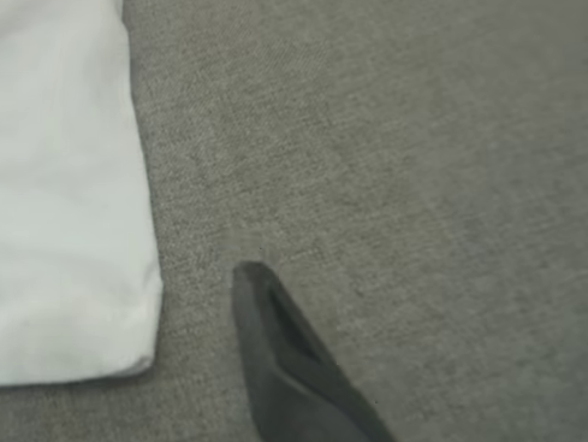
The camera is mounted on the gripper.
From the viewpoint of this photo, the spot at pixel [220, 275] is 124 mm away.
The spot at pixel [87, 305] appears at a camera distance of 113 mm.
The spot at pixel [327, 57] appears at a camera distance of 154 mm.
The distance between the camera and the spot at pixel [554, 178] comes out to 138 mm.
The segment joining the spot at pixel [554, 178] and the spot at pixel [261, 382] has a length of 80 mm.
